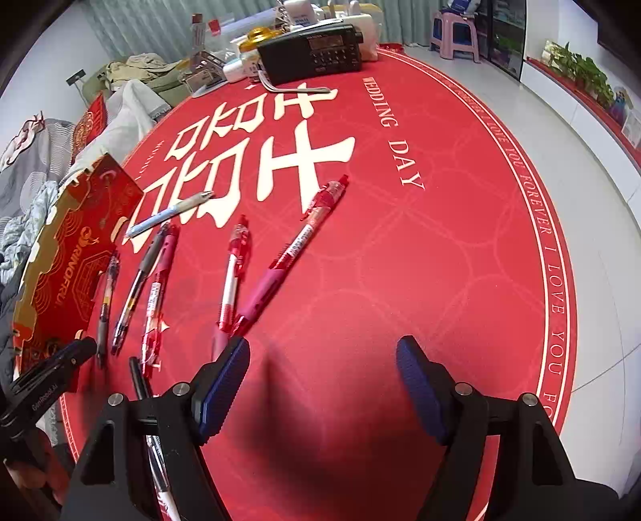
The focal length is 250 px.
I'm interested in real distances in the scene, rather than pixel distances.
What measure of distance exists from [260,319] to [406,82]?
35.2 cm

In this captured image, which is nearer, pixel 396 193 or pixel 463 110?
pixel 396 193

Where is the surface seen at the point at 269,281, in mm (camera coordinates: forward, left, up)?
(150, 33, -5)

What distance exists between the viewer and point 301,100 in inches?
10.73

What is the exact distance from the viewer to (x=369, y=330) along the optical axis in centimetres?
13.4

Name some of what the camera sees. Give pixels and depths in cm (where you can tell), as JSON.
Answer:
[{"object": "magenta pen", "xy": [293, 253], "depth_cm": 15.7}, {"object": "black radio", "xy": [312, 52]}, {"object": "red pen", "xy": [232, 277], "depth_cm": 16.0}]

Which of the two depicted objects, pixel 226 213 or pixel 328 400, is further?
pixel 226 213

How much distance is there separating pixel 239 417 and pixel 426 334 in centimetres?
12.1

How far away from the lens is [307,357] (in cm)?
13.4

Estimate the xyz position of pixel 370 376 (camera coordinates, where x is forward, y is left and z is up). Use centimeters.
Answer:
(12.3, -2.6, -5.5)

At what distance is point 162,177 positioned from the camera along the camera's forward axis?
0.27 metres

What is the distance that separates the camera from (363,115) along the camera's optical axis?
22.6 cm

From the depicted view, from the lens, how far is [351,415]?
115 mm

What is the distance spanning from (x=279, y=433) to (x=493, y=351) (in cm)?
13.1

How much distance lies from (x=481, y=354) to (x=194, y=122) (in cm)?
50.7

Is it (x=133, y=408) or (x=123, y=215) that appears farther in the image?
(x=123, y=215)

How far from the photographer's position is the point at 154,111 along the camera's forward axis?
98.3 cm

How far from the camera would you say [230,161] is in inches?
9.35
